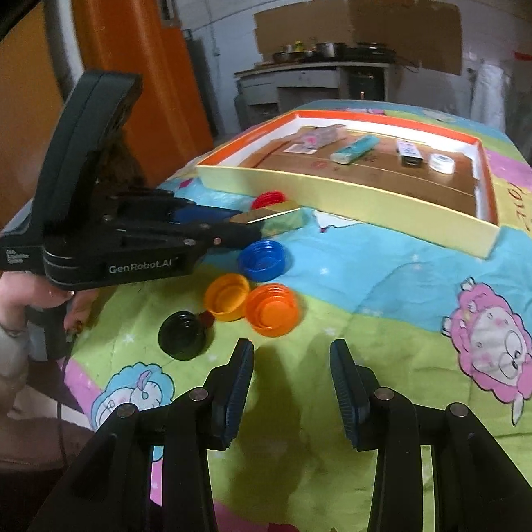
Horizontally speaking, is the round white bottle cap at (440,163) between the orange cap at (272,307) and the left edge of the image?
no
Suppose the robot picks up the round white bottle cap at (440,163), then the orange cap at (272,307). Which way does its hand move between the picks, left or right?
left
